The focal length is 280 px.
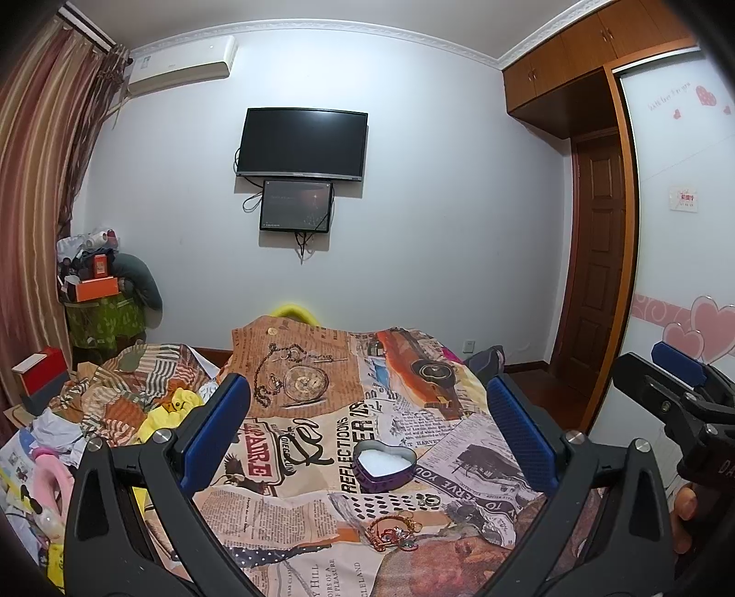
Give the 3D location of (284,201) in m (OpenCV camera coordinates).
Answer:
(-0.460, -0.518, 1.444)

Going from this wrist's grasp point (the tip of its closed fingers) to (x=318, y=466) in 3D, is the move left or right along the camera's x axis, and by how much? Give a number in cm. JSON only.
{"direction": "left", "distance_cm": 7.9}

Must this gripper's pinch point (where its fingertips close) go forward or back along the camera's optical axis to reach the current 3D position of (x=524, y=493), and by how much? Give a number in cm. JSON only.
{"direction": "forward", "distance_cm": 16.5}

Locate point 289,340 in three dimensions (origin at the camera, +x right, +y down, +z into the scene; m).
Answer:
(-0.247, 0.139, 0.850)

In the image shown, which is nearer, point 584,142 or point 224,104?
point 224,104

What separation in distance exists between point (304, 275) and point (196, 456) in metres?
1.598

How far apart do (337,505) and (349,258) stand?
144.5 cm

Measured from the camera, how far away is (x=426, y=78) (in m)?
1.490

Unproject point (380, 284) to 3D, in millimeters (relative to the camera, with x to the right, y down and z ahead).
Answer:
(70, -67, 1714)

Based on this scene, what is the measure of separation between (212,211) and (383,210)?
1.024m

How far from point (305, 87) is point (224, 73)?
58.0 cm

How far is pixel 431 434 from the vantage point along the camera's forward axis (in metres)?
0.492

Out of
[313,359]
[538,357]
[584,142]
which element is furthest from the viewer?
[538,357]

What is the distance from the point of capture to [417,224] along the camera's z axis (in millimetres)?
1683

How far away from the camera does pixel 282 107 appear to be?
133.2 cm

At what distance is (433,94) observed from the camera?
5.003 feet

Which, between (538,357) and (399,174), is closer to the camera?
(399,174)

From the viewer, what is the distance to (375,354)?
3.273ft

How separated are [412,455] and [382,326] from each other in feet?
4.526

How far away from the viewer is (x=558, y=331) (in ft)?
6.456

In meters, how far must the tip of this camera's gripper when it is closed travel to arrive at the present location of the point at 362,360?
0.760

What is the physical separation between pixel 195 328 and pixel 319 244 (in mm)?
950

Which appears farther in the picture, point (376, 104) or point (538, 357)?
point (538, 357)

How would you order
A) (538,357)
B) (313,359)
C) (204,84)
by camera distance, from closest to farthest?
(313,359) < (204,84) < (538,357)

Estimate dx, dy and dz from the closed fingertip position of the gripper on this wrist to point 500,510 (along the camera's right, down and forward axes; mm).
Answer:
(178, 255, 136)

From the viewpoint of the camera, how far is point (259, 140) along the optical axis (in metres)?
1.345

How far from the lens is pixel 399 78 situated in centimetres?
146.3
